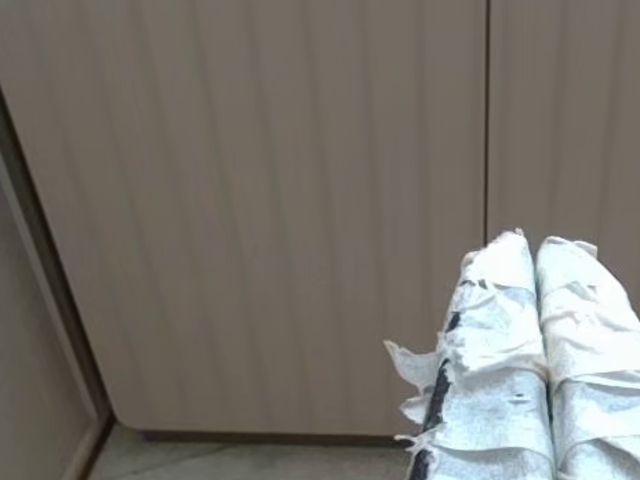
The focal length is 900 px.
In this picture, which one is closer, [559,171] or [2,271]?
[559,171]

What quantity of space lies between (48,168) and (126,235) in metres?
0.088

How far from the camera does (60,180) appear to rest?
86.1 centimetres

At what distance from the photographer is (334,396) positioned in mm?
971

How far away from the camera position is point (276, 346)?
940 millimetres

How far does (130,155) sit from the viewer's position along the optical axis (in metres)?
0.835

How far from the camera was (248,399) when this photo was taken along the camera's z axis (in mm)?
990

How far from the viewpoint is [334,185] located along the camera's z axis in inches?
32.42

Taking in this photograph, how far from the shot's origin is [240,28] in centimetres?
75.3

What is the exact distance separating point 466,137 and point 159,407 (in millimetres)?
470

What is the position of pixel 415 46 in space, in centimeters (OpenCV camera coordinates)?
(7.9, -15.5, 73.9)

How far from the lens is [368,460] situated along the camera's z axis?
3.451 feet

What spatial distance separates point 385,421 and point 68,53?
0.485m

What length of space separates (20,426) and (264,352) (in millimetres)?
247

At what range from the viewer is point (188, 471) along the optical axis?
1066 mm

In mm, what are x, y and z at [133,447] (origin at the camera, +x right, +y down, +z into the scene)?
(-220, 250, 1102)

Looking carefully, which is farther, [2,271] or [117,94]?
[2,271]

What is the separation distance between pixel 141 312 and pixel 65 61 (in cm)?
26.4

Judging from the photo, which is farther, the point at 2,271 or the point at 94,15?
the point at 2,271

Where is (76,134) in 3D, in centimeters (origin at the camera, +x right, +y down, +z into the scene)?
(-20.6, -8.9, 83.2)

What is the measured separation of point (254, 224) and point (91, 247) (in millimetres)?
161
